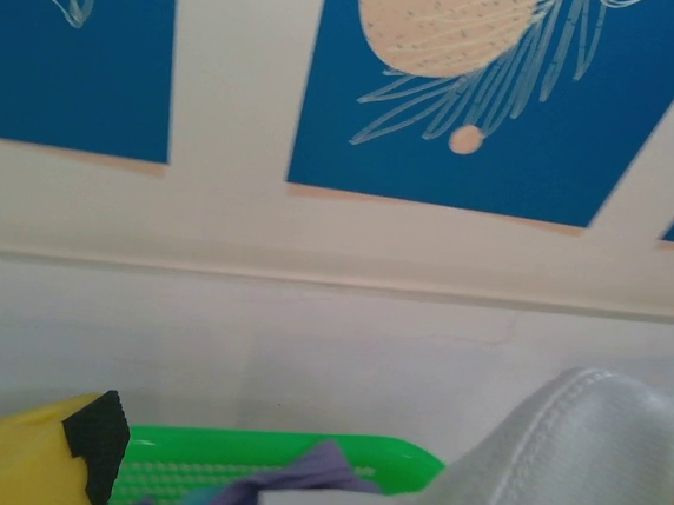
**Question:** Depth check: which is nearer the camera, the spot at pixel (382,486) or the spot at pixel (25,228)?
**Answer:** The spot at pixel (382,486) is closer.

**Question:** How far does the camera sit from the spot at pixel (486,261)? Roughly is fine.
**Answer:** 0.63 m.

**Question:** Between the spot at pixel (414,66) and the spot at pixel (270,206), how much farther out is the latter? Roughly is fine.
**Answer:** My estimate is 0.08 m.

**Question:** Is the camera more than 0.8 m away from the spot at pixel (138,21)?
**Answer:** nope

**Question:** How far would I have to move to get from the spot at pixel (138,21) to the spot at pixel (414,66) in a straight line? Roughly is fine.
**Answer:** Close to 0.26 m.

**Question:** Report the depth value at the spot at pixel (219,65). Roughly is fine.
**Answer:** Estimated at 0.43 m.

